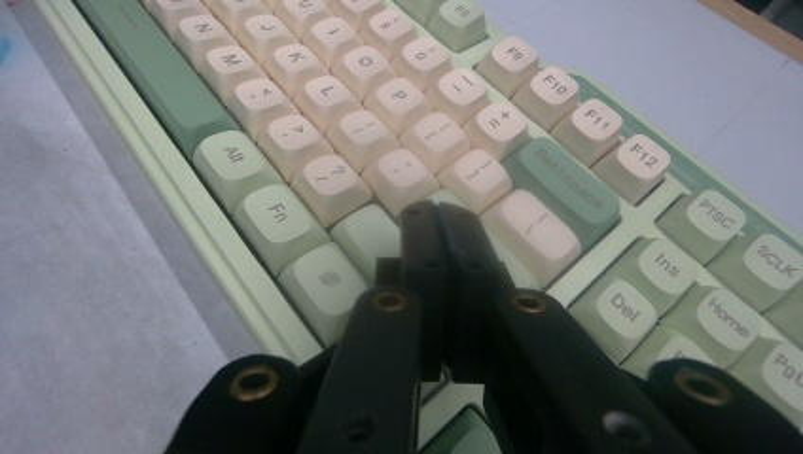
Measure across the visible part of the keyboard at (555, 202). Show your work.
Real size ≈ 21.2 cm
Edges: (131, 149), (794, 232)
Apparent size = √((794 − 131)² + (232 − 149)²) = 668 px
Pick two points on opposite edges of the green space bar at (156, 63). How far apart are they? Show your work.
Real size ≈ 1.7 cm
Edges: (133, 81), (177, 49)
Apparent size = √((177 − 133)² + (81 − 49)²) = 54 px
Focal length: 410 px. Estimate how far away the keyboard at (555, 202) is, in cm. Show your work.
Depth = focal length × real size / apparent size = 410 × 21.2 / 668 = 13.0 cm
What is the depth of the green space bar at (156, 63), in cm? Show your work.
Depth = focal length × real size / apparent size = 410 × 1.7 / 54 = 12.9 cm
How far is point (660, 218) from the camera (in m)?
0.130
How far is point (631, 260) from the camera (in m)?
0.115
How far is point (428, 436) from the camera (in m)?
0.092
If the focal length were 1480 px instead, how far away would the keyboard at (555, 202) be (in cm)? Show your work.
Depth = focal length × real size / apparent size = 1480 × 21.2 / 668 = 47.0 cm
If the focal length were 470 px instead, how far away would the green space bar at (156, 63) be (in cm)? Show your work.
Depth = focal length × real size / apparent size = 470 × 1.7 / 54 = 14.8 cm
